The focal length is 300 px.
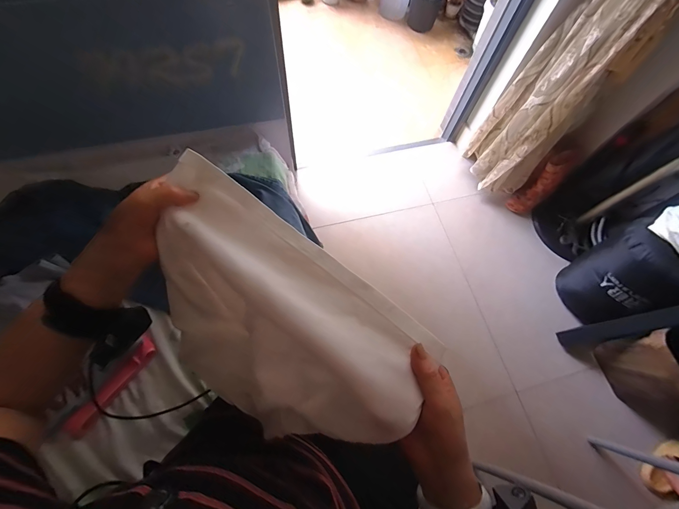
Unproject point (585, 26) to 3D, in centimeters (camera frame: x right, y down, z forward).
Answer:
(70.4, -65.3, 85.4)

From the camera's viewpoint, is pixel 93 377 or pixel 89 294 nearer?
pixel 89 294

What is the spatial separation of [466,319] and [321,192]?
78.0 cm

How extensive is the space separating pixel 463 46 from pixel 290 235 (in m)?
2.169

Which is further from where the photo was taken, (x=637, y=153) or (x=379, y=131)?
(x=379, y=131)

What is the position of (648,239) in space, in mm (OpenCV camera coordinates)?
(928, -44, 893)

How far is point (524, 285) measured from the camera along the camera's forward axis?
1184mm

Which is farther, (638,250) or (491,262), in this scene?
(491,262)

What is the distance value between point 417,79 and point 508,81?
0.792m

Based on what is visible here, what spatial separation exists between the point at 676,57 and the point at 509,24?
485mm

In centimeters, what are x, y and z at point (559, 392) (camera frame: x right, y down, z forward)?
(79.9, 50.3, 108.5)

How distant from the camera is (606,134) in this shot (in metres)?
1.079

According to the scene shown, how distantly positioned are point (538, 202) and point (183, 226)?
1457 mm

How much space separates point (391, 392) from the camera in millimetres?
285

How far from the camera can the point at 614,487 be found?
898 mm

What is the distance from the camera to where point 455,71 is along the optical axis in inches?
69.36

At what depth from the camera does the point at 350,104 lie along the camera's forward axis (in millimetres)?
1653

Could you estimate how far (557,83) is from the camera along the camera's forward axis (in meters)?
0.951

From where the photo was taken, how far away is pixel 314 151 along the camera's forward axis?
1438 millimetres

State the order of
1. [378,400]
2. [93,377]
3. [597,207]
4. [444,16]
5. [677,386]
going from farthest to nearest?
[444,16] → [597,207] → [677,386] → [93,377] → [378,400]

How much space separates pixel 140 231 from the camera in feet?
1.063

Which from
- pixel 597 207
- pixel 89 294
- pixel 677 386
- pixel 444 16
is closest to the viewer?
pixel 89 294

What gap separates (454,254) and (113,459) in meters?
1.175
